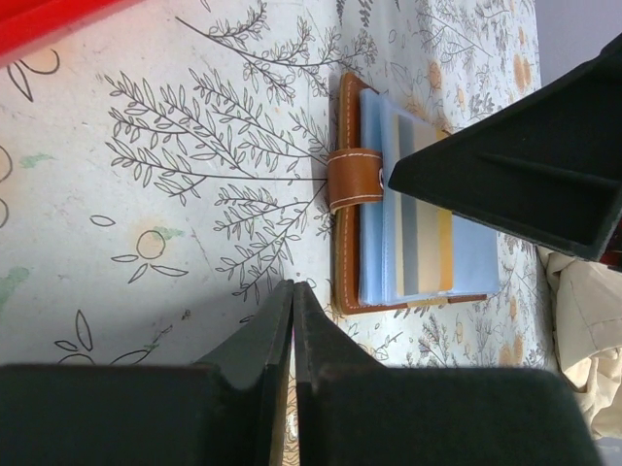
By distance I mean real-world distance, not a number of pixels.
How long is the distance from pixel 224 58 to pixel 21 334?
0.10 meters

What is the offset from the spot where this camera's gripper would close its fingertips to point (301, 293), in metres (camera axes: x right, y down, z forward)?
(0.004, -0.002, -0.022)

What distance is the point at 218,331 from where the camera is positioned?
129mm

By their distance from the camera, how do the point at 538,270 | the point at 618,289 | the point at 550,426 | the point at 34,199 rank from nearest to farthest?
the point at 550,426
the point at 34,199
the point at 618,289
the point at 538,270

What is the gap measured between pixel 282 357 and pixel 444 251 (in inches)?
5.79

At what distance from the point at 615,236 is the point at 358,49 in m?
0.14

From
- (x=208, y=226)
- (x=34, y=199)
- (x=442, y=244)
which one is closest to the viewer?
(x=34, y=199)

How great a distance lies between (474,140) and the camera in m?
0.16

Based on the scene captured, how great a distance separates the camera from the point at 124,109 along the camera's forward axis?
110 millimetres

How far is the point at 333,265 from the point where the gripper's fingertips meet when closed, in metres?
0.03

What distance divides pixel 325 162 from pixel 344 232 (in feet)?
0.10

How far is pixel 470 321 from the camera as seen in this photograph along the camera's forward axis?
0.29m

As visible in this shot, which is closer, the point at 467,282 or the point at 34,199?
the point at 34,199

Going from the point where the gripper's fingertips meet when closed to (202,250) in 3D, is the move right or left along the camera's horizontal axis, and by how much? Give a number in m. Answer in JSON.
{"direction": "left", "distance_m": 0.026}

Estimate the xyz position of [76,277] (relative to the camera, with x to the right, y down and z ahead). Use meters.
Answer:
(-0.056, 0.011, 0.098)

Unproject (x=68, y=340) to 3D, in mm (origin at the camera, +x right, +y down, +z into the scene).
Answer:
(-57, 25, 95)

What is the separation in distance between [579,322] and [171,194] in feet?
1.43

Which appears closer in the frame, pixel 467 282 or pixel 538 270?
pixel 467 282

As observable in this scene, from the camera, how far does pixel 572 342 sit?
16.74 inches

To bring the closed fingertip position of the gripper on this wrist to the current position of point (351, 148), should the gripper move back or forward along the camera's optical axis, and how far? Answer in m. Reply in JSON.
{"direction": "forward", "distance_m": 0.021}

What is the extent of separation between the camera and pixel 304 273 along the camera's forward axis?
16.2 cm

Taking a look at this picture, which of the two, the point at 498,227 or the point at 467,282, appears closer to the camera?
the point at 498,227

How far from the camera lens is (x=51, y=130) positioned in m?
0.10

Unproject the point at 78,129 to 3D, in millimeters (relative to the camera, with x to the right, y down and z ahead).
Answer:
(-57, -25, 100)

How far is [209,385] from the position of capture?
32 millimetres

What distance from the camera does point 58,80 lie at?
97mm

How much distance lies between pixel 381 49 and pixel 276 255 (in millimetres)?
134
